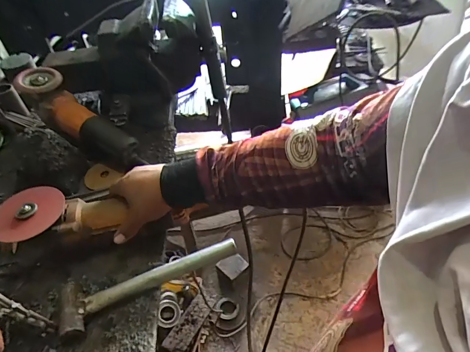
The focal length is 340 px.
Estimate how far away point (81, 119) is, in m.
0.620
